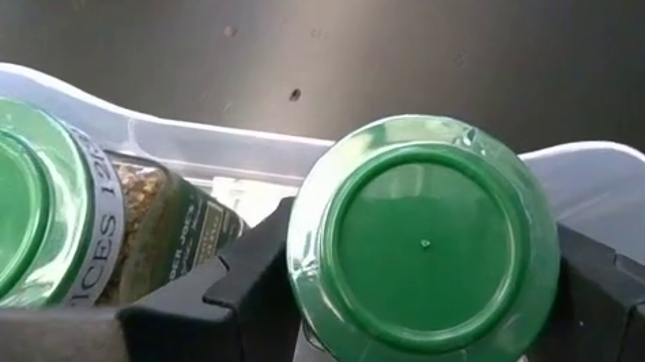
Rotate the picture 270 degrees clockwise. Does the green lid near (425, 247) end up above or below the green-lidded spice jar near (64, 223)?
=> above
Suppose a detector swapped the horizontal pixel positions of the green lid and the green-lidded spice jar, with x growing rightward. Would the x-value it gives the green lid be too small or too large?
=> too small
